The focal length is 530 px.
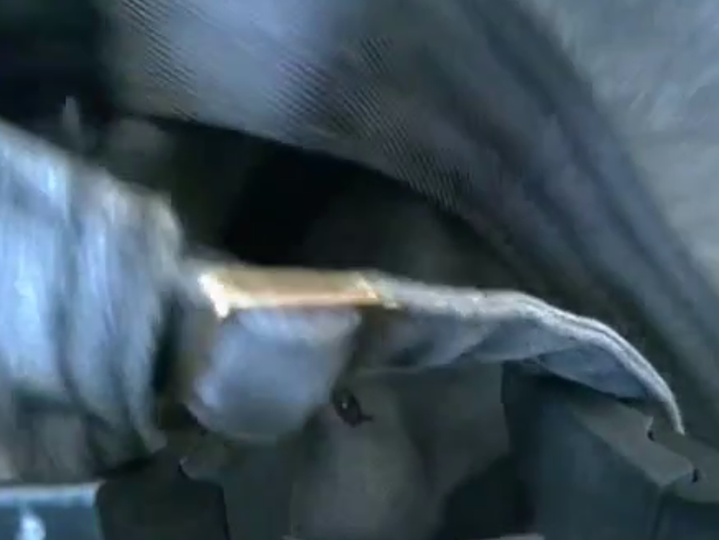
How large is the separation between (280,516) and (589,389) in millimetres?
54

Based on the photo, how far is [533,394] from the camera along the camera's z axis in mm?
90

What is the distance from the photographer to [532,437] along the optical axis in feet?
0.299

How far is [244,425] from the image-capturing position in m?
0.070

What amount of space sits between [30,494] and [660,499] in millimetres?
63

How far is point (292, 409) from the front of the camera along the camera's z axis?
0.072 meters

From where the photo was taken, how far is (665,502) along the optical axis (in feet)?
0.195

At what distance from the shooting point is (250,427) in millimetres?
71

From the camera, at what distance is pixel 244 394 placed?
69mm

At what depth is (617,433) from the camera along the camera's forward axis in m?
0.072

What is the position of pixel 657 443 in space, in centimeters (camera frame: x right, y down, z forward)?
(3.9, 2.3, 6.9)

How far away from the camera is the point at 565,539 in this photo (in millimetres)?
80

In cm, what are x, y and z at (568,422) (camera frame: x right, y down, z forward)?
(3.2, 2.3, 8.0)

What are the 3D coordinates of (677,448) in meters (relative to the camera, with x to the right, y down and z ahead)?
(0.041, 0.023, 0.068)
